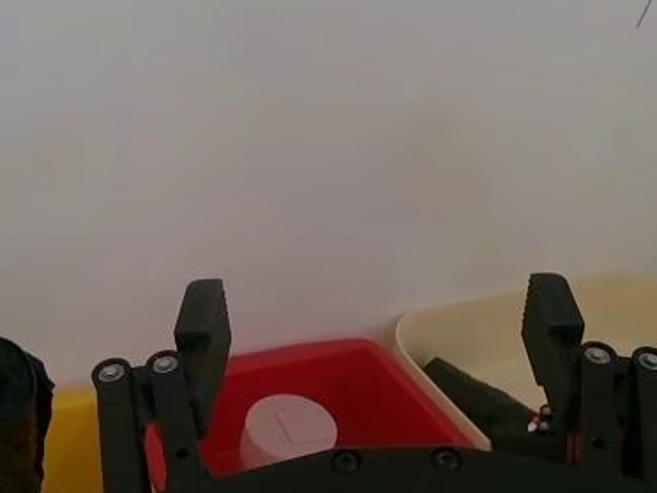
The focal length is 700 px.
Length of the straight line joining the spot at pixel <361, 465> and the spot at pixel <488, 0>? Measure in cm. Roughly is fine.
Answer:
36 cm
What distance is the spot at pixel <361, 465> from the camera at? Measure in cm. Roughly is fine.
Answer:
11 cm
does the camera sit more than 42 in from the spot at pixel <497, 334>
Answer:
no
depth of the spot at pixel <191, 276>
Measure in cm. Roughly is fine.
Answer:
39 cm
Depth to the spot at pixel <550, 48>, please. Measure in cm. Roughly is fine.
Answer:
46 cm
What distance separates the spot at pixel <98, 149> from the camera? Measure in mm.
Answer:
323 mm
